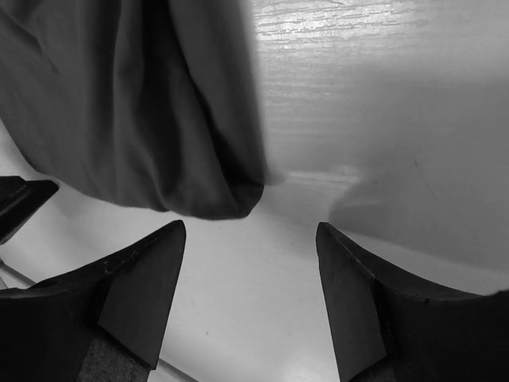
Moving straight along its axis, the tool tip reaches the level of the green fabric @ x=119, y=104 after 32 mm.
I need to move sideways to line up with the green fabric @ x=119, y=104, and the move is 56 mm left.
